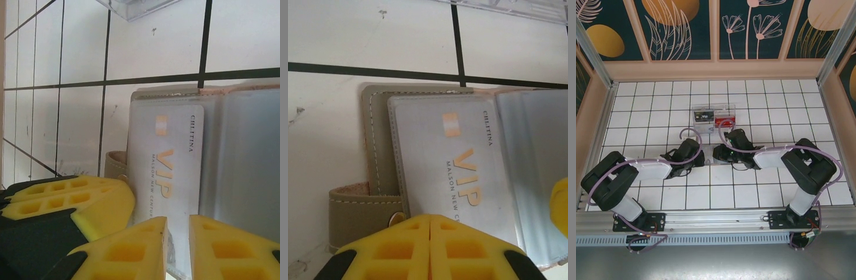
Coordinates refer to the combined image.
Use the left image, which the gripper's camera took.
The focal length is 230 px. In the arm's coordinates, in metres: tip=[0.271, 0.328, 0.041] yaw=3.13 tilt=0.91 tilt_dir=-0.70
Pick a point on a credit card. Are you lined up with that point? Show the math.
Credit card: at (171, 152)
Going straight down, the gripper lands at: (208, 218)
Offset right in the picture ≈ -0.020 m
Offset up in the picture ≈ 0.031 m
Picture right, in the arm's axes = (cos(yaw), sin(yaw)) = (cos(3.13), sin(3.13)) = (-1.000, 0.012)
Picture up, in the arm's axes = (-sin(yaw), cos(yaw)) = (-0.012, -1.000)
Move = offset right · picture right + offset up · picture up = -0.020 · (-1.000, 0.012) + 0.031 · (-0.012, -1.000) = (0.020, -0.031) m
Target = tip + move = (0.271, 0.328) + (0.020, -0.031) = (0.291, 0.297) m
Distance to move = √(0.020² + (-0.031)²) = 0.037 m
Lined up (within 0.02 m)? 0.037 ≥ 0.02, so no
